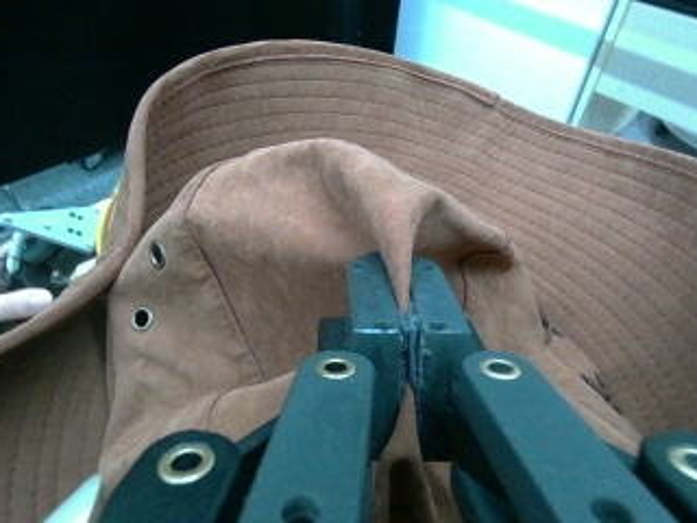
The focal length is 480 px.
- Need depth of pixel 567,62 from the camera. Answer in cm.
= 140.3
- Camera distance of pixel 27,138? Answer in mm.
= 1354
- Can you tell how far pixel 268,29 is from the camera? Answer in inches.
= 60.2
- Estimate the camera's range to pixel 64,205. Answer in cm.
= 150.4
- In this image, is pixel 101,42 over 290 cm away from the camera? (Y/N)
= N.
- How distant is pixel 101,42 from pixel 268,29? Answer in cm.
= 50.7
